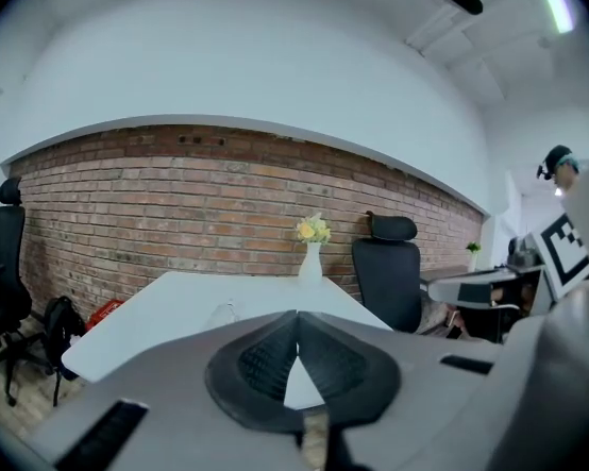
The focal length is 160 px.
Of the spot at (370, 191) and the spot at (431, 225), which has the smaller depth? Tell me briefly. Closer: the spot at (370, 191)
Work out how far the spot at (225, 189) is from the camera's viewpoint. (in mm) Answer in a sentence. It's roughly 683 mm from the lens.
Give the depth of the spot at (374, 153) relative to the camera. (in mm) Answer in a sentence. I'd say 723 mm.
